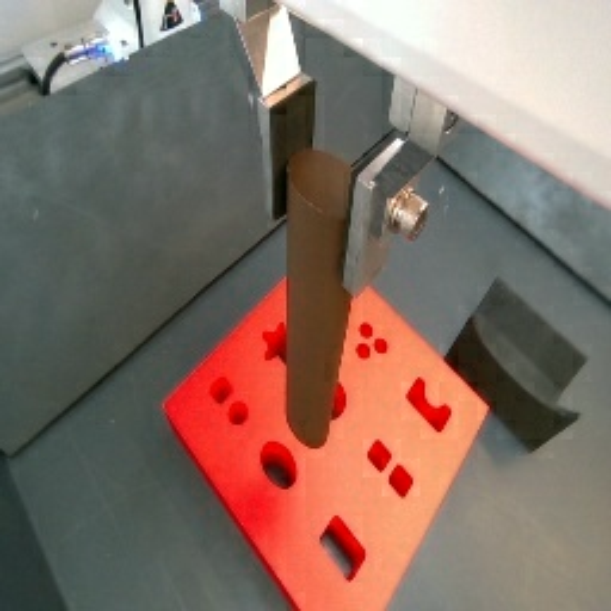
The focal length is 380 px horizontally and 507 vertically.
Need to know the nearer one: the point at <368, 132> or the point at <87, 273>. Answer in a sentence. The point at <87, 273> is closer.
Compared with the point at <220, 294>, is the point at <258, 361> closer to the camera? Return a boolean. True
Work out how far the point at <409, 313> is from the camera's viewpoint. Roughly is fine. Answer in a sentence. I'd estimate 47 cm.
